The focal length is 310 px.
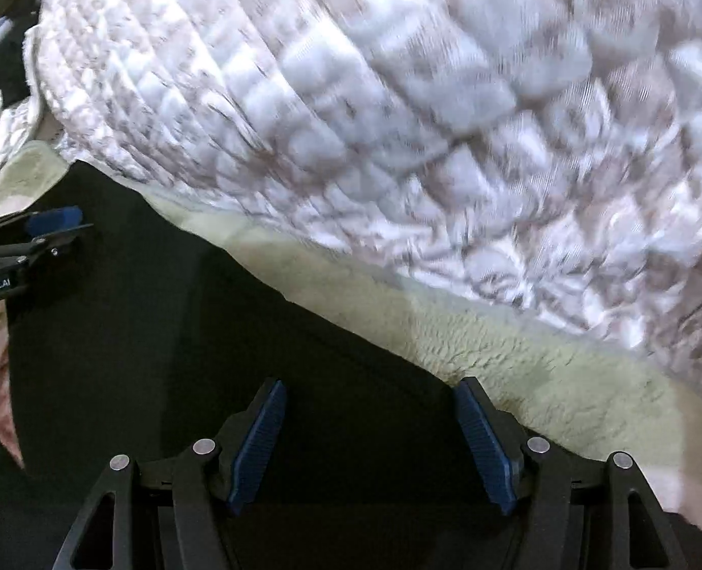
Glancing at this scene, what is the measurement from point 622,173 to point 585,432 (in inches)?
4.44

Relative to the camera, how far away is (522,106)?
0.090 meters

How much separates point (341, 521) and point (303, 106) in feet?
0.540

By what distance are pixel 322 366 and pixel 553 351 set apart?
0.104 meters

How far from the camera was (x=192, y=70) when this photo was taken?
0.140 metres

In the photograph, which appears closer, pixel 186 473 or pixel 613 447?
pixel 186 473

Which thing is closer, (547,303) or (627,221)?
(627,221)

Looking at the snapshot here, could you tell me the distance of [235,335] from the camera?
0.122 m

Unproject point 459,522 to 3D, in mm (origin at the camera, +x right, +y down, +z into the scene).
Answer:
(36, 80, 78)

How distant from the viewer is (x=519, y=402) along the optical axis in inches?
4.29

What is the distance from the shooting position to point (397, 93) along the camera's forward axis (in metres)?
0.104

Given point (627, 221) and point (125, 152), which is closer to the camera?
point (627, 221)

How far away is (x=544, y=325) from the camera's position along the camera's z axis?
0.421ft

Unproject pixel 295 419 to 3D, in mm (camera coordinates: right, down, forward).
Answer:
(-20, 47, 103)

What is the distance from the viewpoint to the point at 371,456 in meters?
0.094

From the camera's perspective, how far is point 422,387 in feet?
0.350

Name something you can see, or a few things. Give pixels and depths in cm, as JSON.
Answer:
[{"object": "bedspread", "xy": [422, 116], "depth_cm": 10.9}, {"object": "pants", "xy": [178, 329], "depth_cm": 12.4}, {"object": "fleecy blanket", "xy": [549, 370], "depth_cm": 11.4}]

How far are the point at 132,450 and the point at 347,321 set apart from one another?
0.378 feet
